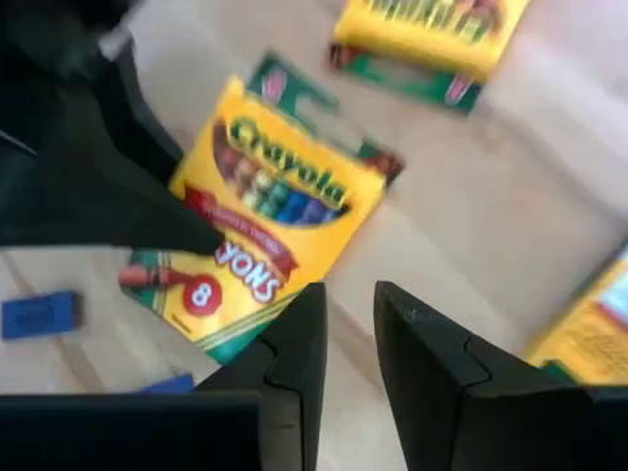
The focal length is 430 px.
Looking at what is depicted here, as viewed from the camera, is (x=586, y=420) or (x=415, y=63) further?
(x=415, y=63)

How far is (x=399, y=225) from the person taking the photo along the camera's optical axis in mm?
176

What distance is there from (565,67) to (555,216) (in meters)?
0.06

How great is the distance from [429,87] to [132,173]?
0.410 feet

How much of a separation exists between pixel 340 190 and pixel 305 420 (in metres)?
0.12

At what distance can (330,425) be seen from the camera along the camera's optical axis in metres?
0.17

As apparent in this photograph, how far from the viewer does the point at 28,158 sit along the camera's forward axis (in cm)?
11.5

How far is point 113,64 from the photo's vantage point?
15.8 cm

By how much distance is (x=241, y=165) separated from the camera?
183 mm

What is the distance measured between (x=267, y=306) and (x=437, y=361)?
0.12 meters

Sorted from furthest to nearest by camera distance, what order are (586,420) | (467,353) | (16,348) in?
(16,348), (467,353), (586,420)

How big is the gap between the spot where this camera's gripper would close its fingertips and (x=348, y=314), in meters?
0.07

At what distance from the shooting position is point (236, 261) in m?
0.18

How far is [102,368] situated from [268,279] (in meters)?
0.10

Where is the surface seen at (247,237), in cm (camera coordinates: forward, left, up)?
(18.0, 2.8, -0.1)

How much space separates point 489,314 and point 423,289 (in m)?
0.03

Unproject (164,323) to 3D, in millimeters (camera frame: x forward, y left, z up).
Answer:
(198, 70, -41)

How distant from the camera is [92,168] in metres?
0.13

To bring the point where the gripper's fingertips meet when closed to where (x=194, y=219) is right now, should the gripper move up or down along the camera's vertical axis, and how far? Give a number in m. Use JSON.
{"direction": "up", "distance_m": 0.024}

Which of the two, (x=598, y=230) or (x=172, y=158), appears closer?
(x=598, y=230)

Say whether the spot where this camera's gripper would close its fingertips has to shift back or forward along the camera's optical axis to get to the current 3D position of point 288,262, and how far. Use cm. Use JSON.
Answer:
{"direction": "forward", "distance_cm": 6.7}

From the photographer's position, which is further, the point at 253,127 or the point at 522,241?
the point at 253,127

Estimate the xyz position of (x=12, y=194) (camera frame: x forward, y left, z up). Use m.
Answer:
(0.120, 0.085, 0.012)

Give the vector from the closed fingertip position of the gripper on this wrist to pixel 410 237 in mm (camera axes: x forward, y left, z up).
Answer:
(65, -28, 17)

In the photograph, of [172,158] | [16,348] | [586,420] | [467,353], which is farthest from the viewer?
[16,348]

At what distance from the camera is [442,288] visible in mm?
167

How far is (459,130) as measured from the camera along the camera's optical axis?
0.18m
